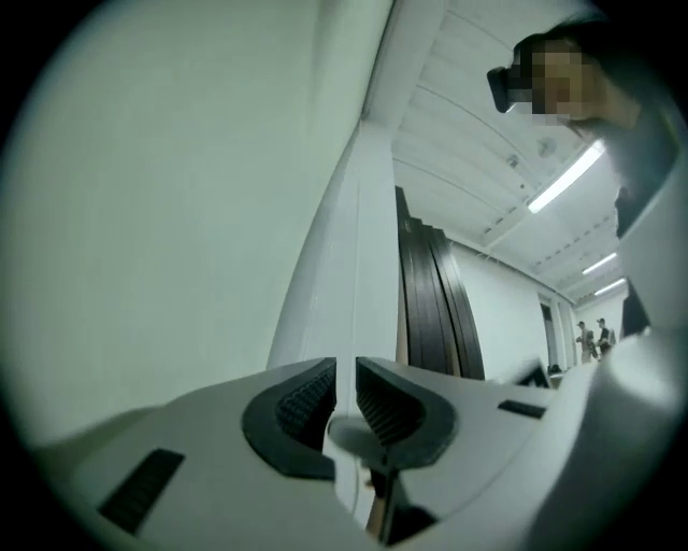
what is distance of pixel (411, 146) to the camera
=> Seen from the camera, pixel (411, 146) lies at a depth of 122.4 cm.
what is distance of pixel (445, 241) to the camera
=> Seen from the camera, pixel (445, 241) lies at a depth of 72.4 cm.
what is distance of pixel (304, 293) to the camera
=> Seen from the camera, pixel (304, 293) lies at a depth of 30.7 cm.
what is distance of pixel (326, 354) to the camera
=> Seen from the camera, pixel (326, 354) lies at a depth of 26.7 cm.
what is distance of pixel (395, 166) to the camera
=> Seen from the camera, pixel (395, 166) lies at a depth of 143.4 cm.
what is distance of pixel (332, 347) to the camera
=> Seen from the camera, pixel (332, 347) lies at a depth of 27.5 cm.
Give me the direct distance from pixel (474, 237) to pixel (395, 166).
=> The straight-line distance between pixel (474, 237) and pixel (395, 166) is 163.4 cm.
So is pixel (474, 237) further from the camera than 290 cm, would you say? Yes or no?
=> No
